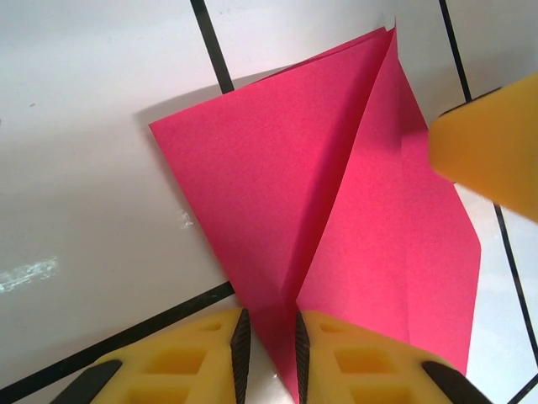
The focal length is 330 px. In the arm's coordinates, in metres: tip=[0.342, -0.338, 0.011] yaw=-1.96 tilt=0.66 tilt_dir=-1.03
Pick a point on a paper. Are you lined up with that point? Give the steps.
Paper: at (325, 214)
Where the gripper would land, going straight down: (268, 322)
Offset right in the picture ≈ 0.019 m
Offset up in the picture ≈ 0.032 m
Picture right, in the arm's axes = (cos(yaw), sin(yaw)) = (cos(-1.96), sin(-1.96)) = (-0.379, -0.925)
Picture up, in the arm's axes = (-sin(yaw), cos(yaw)) = (0.925, -0.379)
Move = offset right · picture right + offset up · picture up = 0.019 · (-0.379, -0.925) + 0.032 · (0.925, -0.379) = (0.022, -0.030) m
Target = tip + move = (0.342, -0.338) + (0.022, -0.030) = (0.364, -0.368) m
Distance to move = √(0.022² + (-0.030)²) = 0.037 m
Lined up (within 0.02 m)? 0.037 ≥ 0.02, so no
